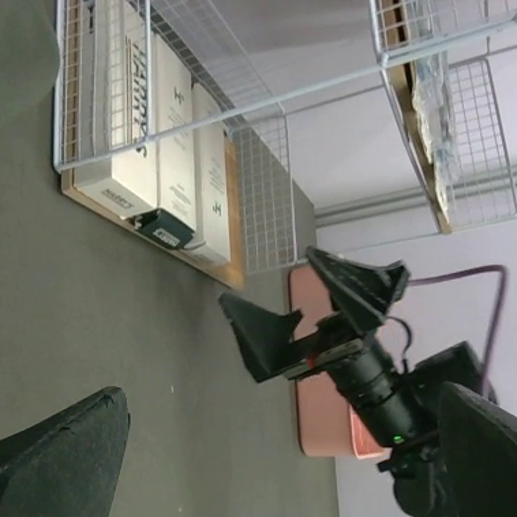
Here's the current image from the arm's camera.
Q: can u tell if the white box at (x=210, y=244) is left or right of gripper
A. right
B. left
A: B. left
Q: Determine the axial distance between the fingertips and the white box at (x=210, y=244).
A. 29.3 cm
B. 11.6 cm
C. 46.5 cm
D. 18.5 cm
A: A. 29.3 cm
